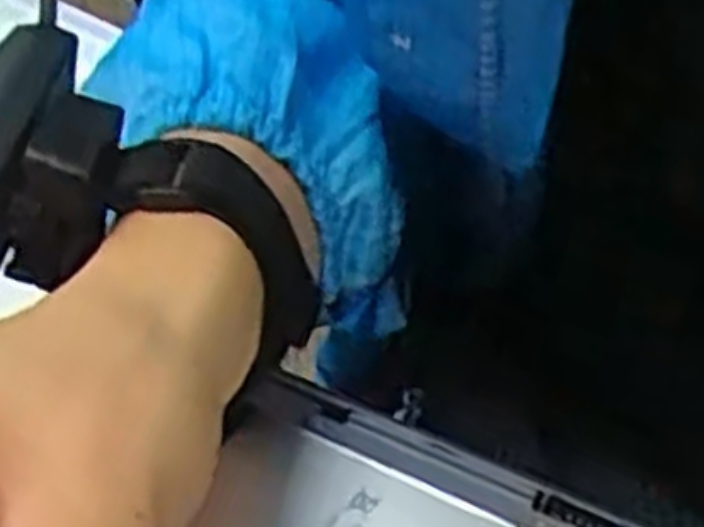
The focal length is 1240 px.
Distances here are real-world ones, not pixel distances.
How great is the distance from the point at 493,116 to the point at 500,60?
0.75 inches

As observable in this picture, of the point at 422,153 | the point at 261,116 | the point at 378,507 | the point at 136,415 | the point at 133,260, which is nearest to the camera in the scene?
the point at 136,415

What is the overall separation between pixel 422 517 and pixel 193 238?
84 mm

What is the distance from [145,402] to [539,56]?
0.420 ft

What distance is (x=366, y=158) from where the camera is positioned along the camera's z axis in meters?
0.341

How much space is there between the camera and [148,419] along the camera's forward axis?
22.1 centimetres

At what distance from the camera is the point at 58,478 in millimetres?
208

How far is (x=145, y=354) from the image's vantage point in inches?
9.18

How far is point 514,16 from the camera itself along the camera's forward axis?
28.3 centimetres

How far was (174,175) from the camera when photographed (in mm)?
289

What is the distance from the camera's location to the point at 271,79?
1.070ft

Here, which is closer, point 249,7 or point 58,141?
point 58,141

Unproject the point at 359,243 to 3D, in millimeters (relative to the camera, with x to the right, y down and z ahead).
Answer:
(2, -5, 346)

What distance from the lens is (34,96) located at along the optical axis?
0.940 ft

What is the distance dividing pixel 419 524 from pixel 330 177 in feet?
0.322

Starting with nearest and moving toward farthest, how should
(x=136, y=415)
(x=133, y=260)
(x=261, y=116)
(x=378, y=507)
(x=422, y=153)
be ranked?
(x=136, y=415), (x=133, y=260), (x=378, y=507), (x=261, y=116), (x=422, y=153)

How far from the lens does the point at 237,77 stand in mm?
324

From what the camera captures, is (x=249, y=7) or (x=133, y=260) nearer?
(x=133, y=260)

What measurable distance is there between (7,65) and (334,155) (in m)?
0.091

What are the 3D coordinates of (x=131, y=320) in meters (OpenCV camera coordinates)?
(-0.043, 0.011, 0.243)

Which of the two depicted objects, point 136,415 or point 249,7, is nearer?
point 136,415

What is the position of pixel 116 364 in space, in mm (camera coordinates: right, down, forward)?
(-44, 19, 230)
